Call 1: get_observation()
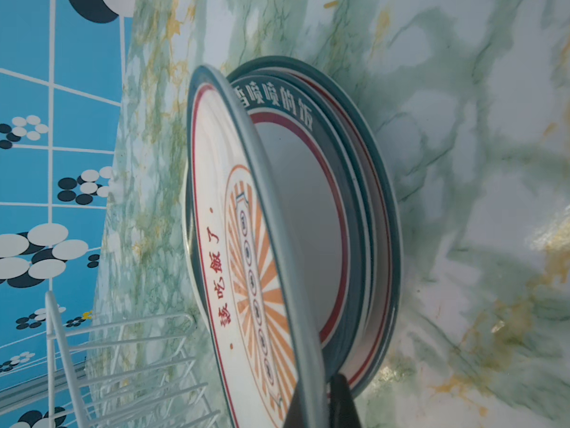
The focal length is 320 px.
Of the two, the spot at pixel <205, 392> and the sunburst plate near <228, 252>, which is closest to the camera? the sunburst plate near <228, 252>
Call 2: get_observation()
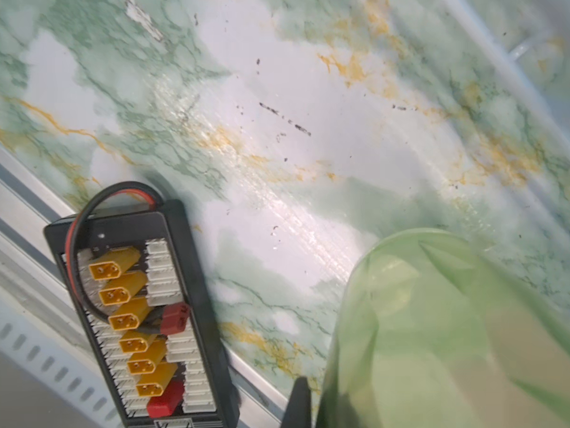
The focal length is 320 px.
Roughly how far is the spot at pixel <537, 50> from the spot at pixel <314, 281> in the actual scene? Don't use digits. fourteen centimetres
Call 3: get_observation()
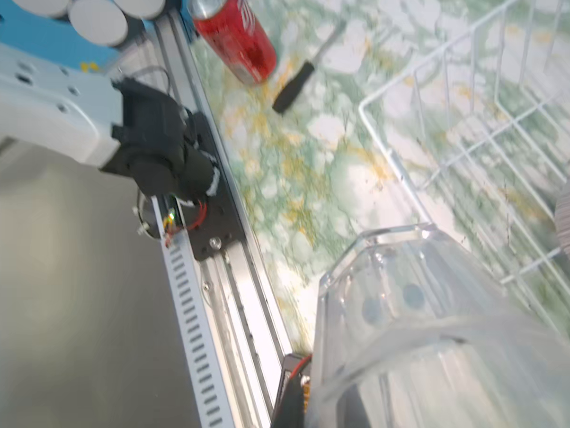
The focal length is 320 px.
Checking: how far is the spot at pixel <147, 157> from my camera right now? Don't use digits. thirty-two centimetres
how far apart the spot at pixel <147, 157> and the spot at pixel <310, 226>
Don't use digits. eighteen centimetres
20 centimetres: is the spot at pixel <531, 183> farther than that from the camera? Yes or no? yes
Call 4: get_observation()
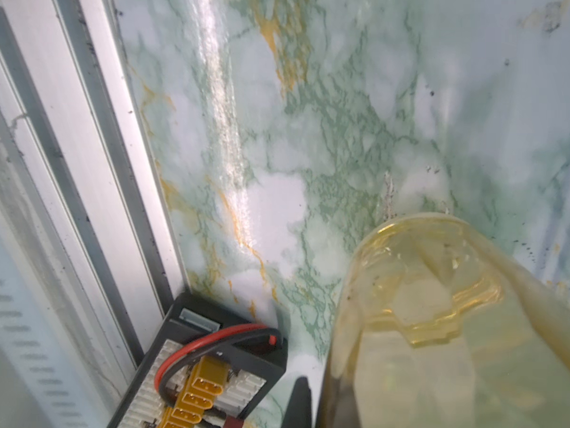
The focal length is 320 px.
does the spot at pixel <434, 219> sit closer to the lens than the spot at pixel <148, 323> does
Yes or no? yes
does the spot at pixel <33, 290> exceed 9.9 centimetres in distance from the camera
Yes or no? yes
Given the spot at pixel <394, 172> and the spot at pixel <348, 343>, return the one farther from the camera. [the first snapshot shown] the spot at pixel <394, 172>
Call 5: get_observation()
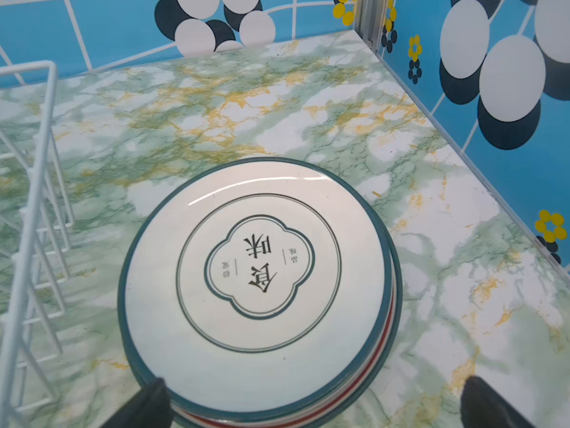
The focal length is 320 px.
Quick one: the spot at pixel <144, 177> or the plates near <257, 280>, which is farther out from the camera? the spot at pixel <144, 177>
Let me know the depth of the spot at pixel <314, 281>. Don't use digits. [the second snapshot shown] eighteen centimetres
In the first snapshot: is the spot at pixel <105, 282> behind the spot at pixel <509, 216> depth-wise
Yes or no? yes
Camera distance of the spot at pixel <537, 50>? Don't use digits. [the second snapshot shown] twelve centimetres
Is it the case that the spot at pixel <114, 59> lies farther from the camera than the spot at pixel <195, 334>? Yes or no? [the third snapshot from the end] yes
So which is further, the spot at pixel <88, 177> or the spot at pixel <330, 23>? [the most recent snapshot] the spot at pixel <330, 23>
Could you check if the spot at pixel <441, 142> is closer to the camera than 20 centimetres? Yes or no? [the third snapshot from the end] no
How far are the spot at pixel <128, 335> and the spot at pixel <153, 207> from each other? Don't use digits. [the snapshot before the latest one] nine centimetres
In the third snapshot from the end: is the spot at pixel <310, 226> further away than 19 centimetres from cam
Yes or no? yes
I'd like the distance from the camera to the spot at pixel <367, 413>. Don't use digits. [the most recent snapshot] twenty centimetres
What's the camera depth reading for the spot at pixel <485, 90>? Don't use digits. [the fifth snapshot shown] thirty-three centimetres
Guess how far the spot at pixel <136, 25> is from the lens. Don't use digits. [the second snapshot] fifteen centimetres
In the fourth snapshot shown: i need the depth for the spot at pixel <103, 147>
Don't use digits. fifteen centimetres
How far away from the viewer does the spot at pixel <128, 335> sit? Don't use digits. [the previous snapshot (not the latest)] twenty centimetres
